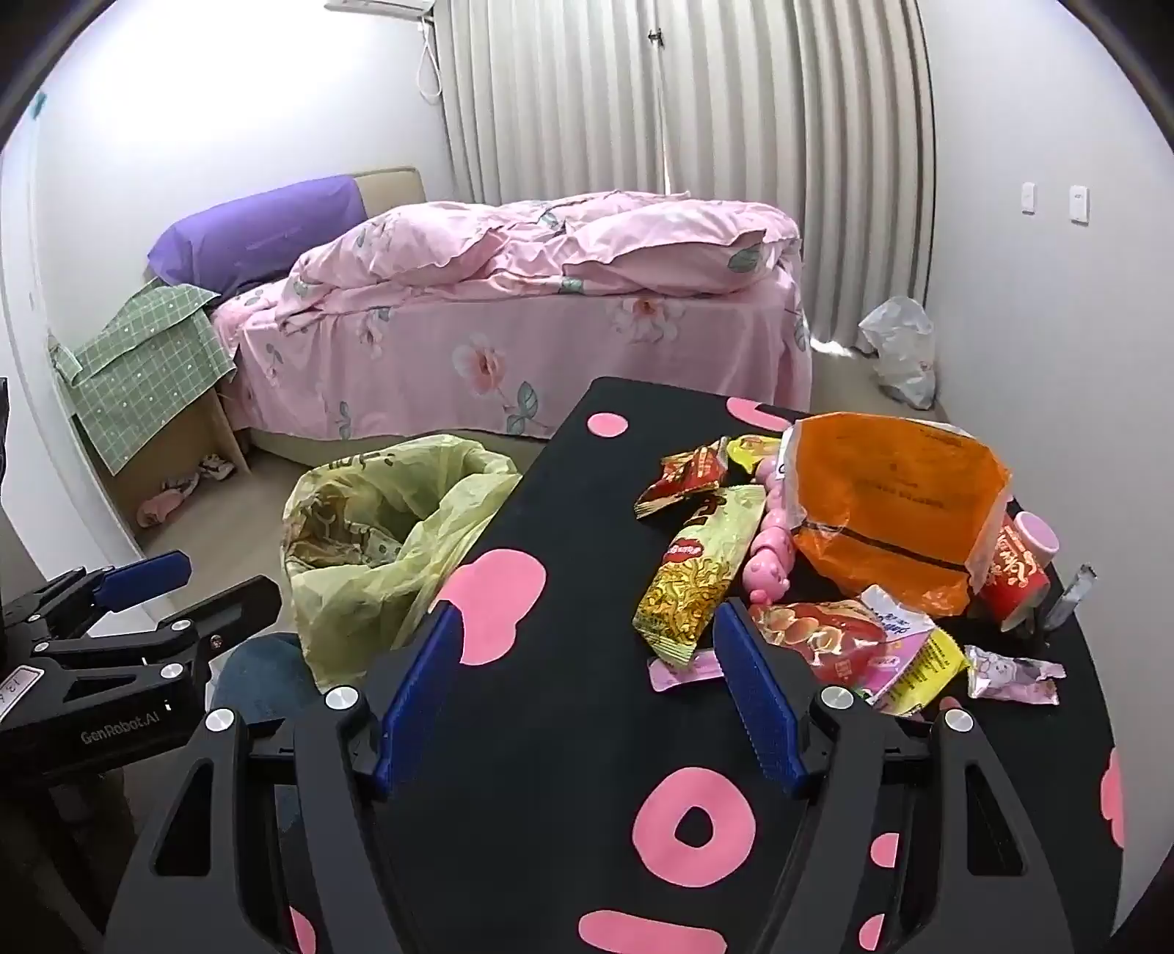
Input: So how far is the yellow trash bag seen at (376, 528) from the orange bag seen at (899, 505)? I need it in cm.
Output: 45.8 cm
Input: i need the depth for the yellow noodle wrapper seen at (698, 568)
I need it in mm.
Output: 245 mm
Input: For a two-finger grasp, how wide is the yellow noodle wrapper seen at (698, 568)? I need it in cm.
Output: 4.1 cm
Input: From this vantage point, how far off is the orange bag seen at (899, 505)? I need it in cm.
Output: 23.3 cm
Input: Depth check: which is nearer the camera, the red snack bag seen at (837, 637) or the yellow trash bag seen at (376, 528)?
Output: The red snack bag
